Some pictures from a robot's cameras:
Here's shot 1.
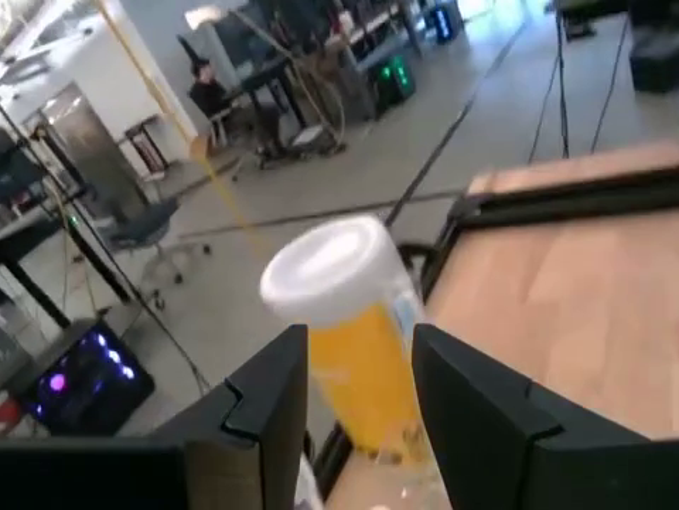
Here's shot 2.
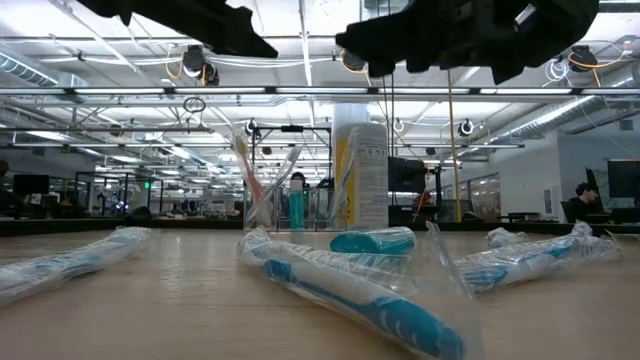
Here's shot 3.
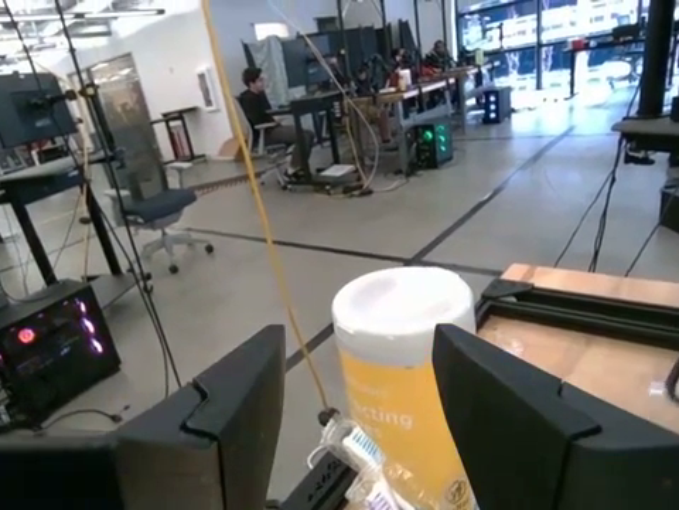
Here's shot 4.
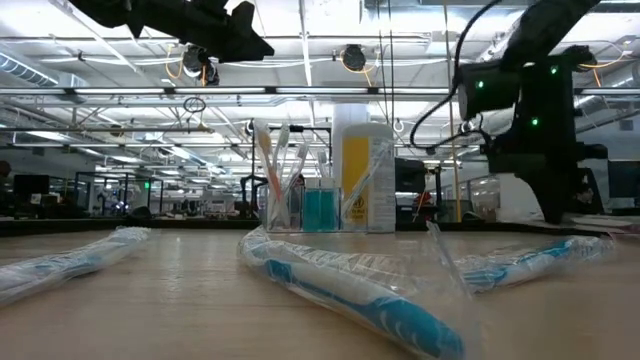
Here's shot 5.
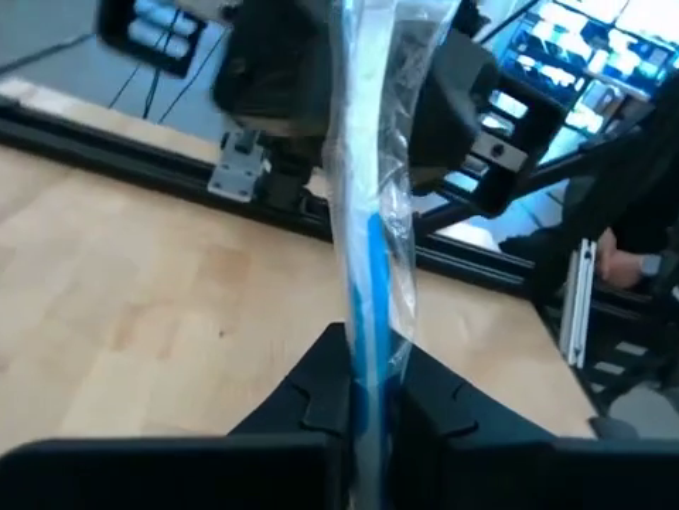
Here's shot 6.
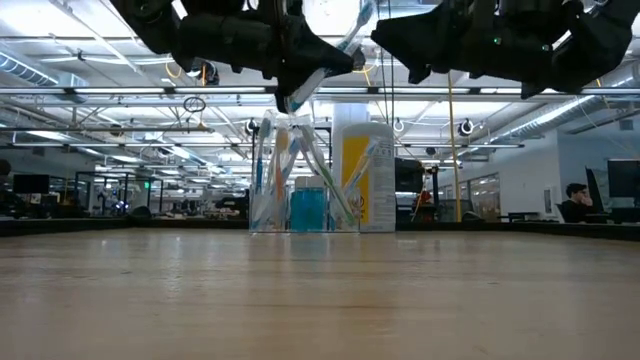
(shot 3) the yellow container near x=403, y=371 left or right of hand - Right.
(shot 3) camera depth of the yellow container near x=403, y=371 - 31.1 cm.
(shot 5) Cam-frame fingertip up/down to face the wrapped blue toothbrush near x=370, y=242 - Up.
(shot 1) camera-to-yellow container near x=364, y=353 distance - 32.5 cm.
